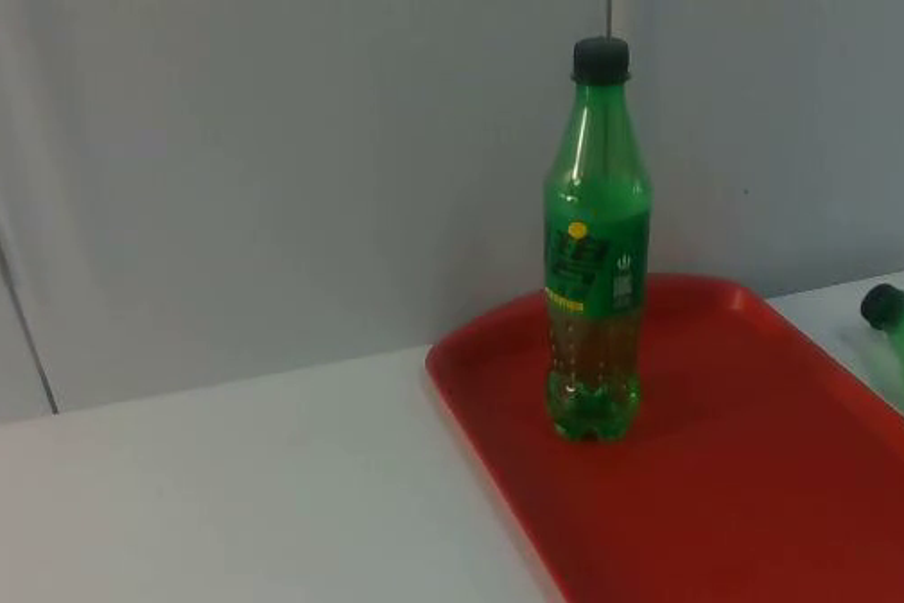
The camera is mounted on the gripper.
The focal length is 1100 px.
[request] Width across the bottle at (x=596, y=196), please.
[reply] roughly 0.055 m
[request] Length of the bottle at (x=596, y=196) (longest side)?
[reply] I'd put the bottle at (x=596, y=196) at 0.235 m.
[request] Depth estimate for the bottle at (x=596, y=196), please.
[reply] About 0.581 m from the camera.
[request] How far is the red tray at (x=772, y=533) located from the bottle at (x=596, y=196)?
[reply] Somewhere around 0.209 m.
